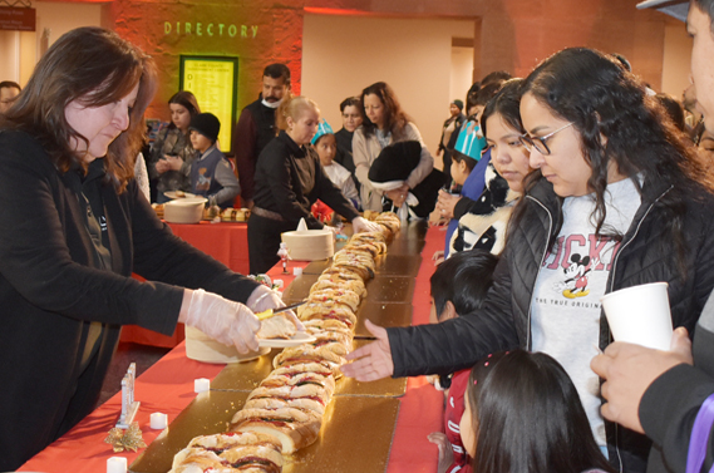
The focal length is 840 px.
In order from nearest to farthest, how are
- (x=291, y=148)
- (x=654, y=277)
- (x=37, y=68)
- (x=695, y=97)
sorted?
(x=695, y=97) → (x=654, y=277) → (x=37, y=68) → (x=291, y=148)

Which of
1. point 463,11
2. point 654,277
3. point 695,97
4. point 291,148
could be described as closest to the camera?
point 695,97

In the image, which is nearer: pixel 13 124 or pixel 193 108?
pixel 13 124

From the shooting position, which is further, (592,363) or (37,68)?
(37,68)

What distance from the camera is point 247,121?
6.88 metres

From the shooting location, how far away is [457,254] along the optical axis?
2787mm

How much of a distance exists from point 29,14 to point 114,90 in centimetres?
890

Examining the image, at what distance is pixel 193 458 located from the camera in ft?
5.45

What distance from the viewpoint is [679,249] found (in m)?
1.68

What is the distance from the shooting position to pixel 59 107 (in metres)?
1.97

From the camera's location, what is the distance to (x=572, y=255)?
1.84m

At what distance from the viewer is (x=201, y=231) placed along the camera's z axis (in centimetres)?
584

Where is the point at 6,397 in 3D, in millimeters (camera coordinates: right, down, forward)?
(-817, 375, 1936)

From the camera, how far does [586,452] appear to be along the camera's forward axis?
5.16ft

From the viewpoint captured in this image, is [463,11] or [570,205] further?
[463,11]

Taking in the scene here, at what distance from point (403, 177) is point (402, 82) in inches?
234

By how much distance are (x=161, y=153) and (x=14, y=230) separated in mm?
5185

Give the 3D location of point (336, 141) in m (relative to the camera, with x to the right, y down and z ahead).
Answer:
(-0.18, -0.84, 7.44)

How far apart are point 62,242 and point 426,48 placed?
10.4m

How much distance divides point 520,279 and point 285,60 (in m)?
8.86

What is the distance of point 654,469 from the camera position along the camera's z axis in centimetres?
120

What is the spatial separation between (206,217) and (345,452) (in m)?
4.42

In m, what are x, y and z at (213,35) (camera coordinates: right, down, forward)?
(-1.73, -2.43, 10.17)
